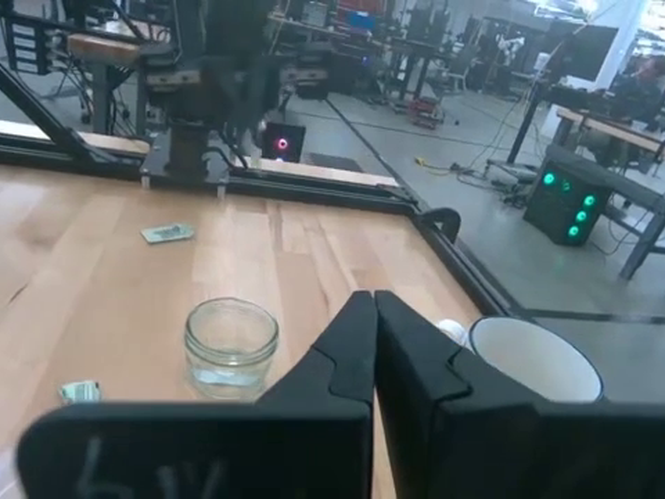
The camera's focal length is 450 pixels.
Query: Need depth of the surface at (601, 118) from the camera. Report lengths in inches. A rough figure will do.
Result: 126
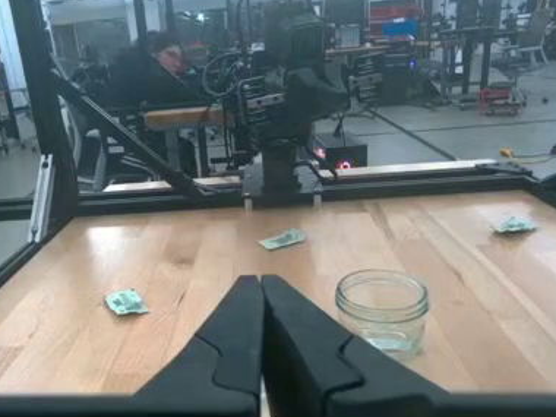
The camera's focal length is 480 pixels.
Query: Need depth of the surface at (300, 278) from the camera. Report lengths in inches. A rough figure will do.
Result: 21
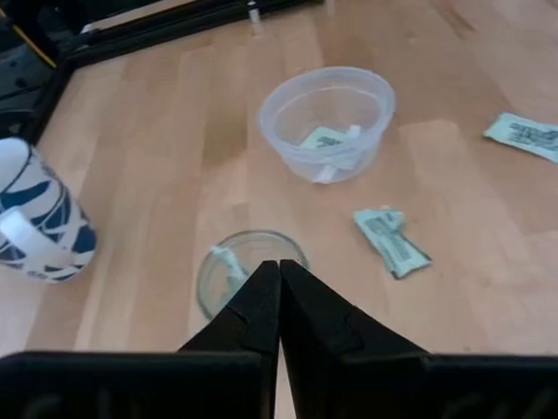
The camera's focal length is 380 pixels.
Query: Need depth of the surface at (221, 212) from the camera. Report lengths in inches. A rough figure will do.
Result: 13
